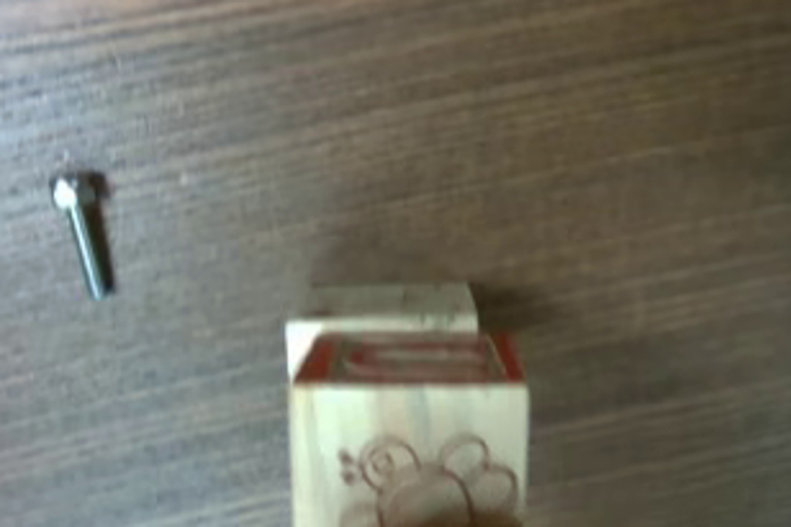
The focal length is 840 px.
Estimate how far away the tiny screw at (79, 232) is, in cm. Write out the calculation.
True size ≈ 2.0 cm
Opposite edges: (71, 176), (88, 288)
Size in pixels = √((88 - 71)² + (288 - 176)²) = 113 px
Distance = focal length · true size / size in pixels = 840 · 2.0 / 113 = 14.9 cm
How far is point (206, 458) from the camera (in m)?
0.17
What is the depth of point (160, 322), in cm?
15.8
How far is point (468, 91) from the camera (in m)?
0.15
